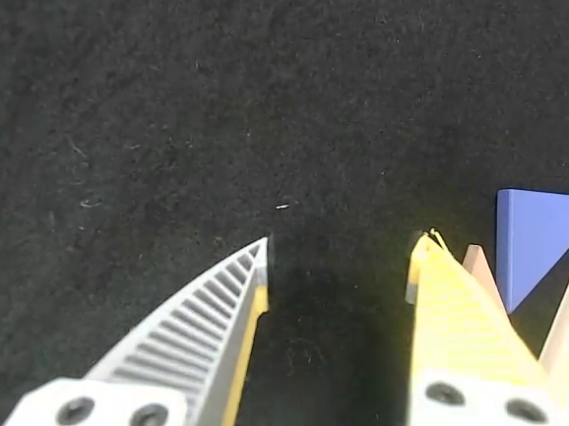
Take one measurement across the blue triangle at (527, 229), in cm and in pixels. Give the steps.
Physical span ≈ 3.2 cm
Edges: (496, 202), (560, 258)
Span in pixels = √((560 - 496)² + (258 - 202)²) = 85 px
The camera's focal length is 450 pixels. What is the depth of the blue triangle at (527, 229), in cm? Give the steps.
Distance = focal length × physical span / span in pixels = 450 × 3.2 / 85 = 16.9 cm
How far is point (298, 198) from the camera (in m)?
0.160
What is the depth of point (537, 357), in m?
0.176
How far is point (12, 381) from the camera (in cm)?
13.5
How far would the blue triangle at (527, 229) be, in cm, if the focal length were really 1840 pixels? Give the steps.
Distance = focal length × physical span / span in pixels = 1840 × 3.2 / 85 = 69.3 cm
